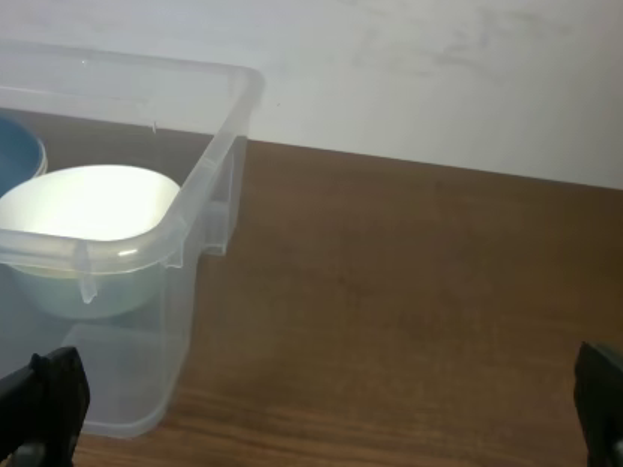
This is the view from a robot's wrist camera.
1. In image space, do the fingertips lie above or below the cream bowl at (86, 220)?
below
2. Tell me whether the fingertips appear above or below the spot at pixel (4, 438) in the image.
above
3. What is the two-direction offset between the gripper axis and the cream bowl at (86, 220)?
16.8 cm left, 8.8 cm down
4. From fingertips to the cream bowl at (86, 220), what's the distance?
30.1 cm
